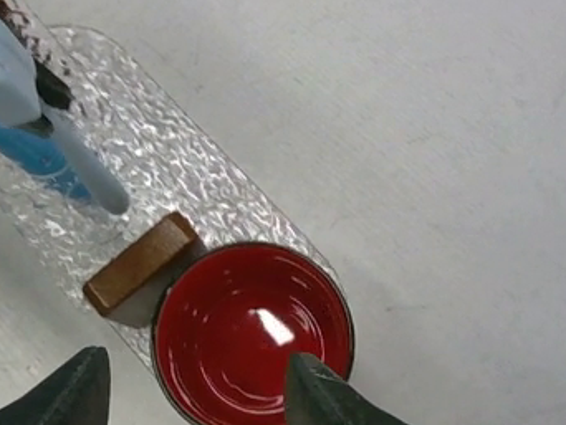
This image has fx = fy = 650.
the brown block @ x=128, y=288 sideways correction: Left by 33 millimetres
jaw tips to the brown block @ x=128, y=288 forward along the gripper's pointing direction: 110 millimetres
